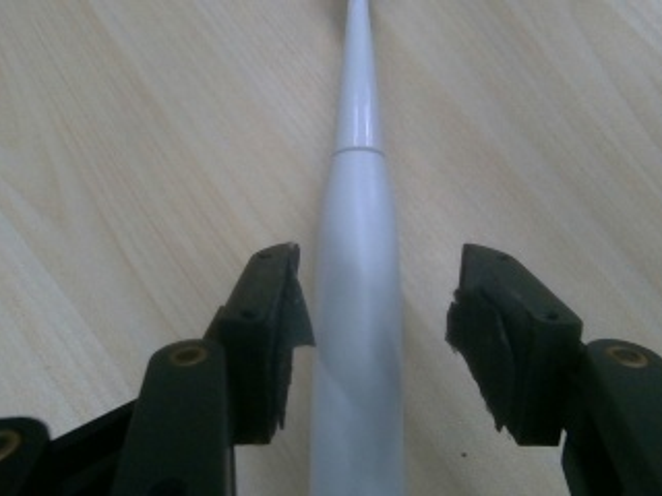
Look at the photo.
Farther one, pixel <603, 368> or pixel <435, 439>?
Pixel <435, 439>
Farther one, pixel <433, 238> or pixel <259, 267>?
Pixel <433, 238>
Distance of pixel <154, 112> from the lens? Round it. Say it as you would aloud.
Sixteen centimetres
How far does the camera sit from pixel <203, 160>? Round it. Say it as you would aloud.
Fifteen centimetres
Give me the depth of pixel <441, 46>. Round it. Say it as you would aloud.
Sixteen centimetres
